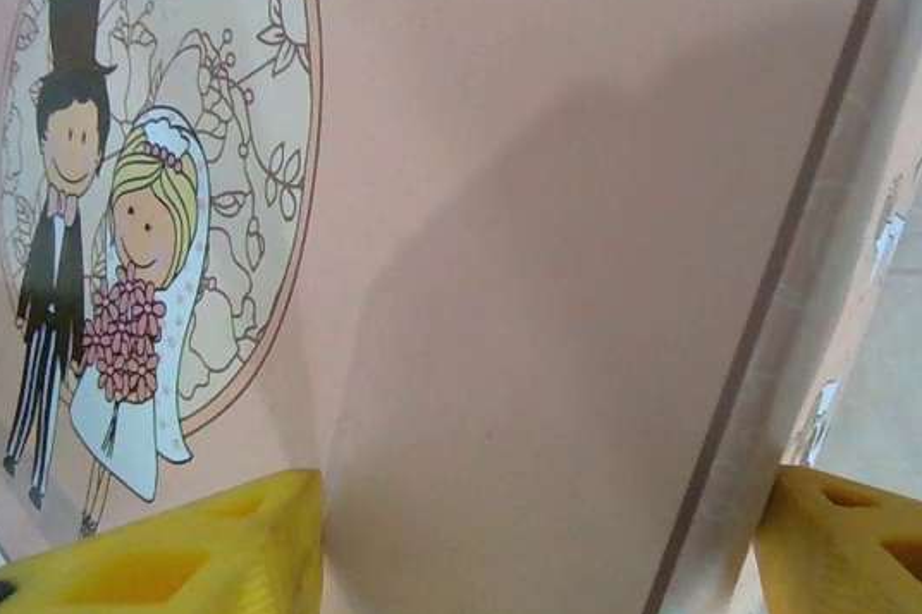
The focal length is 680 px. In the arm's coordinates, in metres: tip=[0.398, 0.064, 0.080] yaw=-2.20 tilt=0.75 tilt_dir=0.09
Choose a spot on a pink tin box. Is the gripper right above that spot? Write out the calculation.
Pink tin box: at (558, 148)
Spot straight below the gripper: (542, 508)
Error right in the picture ≈ 0.011 m
Error up in the picture ≈ 0.045 m
Picture right, in the arm's axes = (cos(yaw), sin(yaw)) = (cos(-2.20), sin(-2.20)) = (-0.589, -0.808)
Picture up, in the arm's axes = (-sin(yaw), cos(yaw)) = (0.808, -0.589)
Move = error right · picture right + error up · picture up = 0.011 · (-0.589, -0.808) + 0.045 · (0.808, -0.589) = (0.030, -0.035) m
Goal = tip + move = (0.398, 0.064) + (0.030, -0.035) = (0.428, 0.029) m
Length of the move = √(0.030² + (-0.035)²) = 0.046 m
Lined up (within 0.02 m)? 0.046 ≥ 0.02, so no
